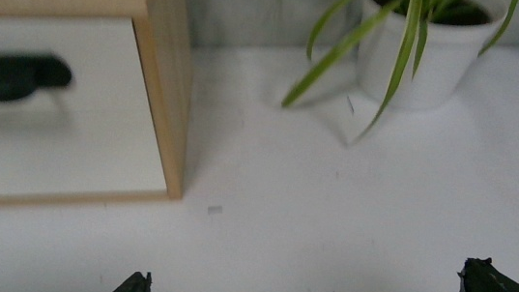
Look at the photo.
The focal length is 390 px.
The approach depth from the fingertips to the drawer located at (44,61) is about 21.1cm.
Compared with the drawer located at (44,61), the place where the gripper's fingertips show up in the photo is lower.
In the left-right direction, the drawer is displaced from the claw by 16.3cm to the left.
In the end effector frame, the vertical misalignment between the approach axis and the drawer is 1.0cm up.
